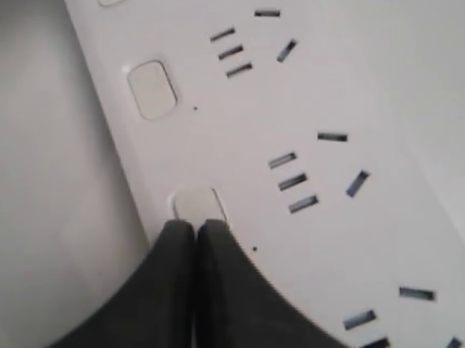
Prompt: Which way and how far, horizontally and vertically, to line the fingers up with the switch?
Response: Right by 0.2 cm and up by 0.7 cm.

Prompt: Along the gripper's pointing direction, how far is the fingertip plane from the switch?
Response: Around 2.7 cm.

